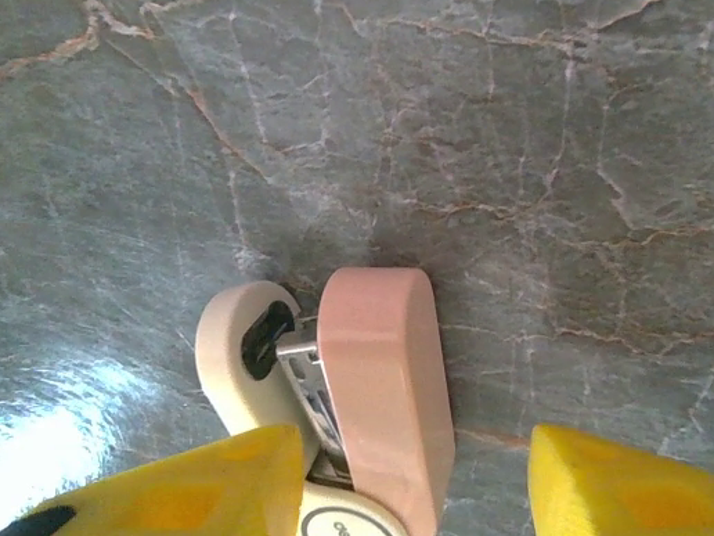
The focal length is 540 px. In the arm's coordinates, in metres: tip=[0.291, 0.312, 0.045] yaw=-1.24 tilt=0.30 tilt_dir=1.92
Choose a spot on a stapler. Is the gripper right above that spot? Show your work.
Stapler: at (382, 403)
Spot straight below the gripper: (421, 438)
Offset right in the image ≈ -0.007 m
Offset up in the image ≈ 0.008 m
Image right, in the arm's axes = (cos(yaw), sin(yaw)) = (cos(-1.24), sin(-1.24)) = (0.325, -0.946)
Image up, in the arm's axes = (-sin(yaw), cos(yaw)) = (0.946, 0.325)
Move = offset right × image right + offset up × image up = -0.007 × (0.325, -0.946) + 0.008 × (0.946, 0.325) = (0.005, 0.009) m
New position = tip + move = (0.291, 0.312) + (0.005, 0.009) = (0.296, 0.321) m
Distance to move = √(0.005² + 0.009²) = 0.010 m
Lined up (within 0.02 m)? 0.010 < 0.02, so yes
